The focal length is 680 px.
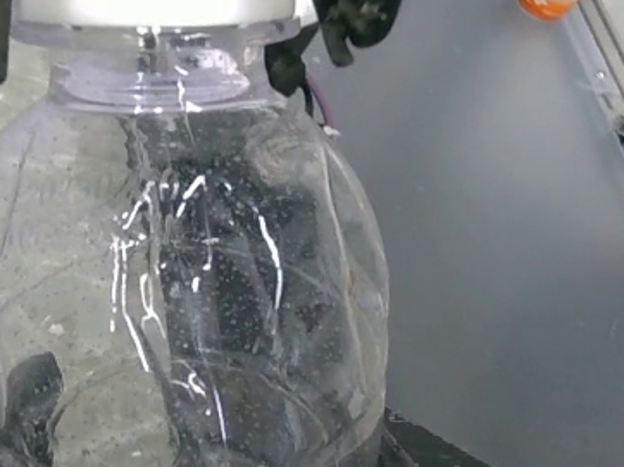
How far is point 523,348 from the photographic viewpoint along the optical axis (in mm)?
592

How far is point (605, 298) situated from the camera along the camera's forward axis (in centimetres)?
66.1

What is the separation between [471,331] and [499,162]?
0.655 ft

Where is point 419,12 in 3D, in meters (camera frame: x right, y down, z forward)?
(0.114, -0.238, 0.781)

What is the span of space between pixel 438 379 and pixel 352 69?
1.048ft

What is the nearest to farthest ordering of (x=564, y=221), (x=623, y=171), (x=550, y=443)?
(x=550, y=443), (x=564, y=221), (x=623, y=171)

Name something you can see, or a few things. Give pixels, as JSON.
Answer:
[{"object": "clear plastic bottle", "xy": [168, 398]}]

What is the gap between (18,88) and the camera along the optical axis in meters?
0.538

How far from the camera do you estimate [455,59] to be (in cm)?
76.2

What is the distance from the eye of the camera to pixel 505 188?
27.05 inches

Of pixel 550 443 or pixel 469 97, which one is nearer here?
pixel 550 443

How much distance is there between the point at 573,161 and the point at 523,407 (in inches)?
11.80

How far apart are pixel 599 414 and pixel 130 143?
1.937 feet

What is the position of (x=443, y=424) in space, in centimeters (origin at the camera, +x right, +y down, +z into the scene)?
(10.0, 14.7, 52.4)

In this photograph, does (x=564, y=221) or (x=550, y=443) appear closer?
(x=550, y=443)

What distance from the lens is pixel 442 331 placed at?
0.569 meters

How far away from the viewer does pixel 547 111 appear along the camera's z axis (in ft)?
2.541

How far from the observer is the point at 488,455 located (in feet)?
1.721
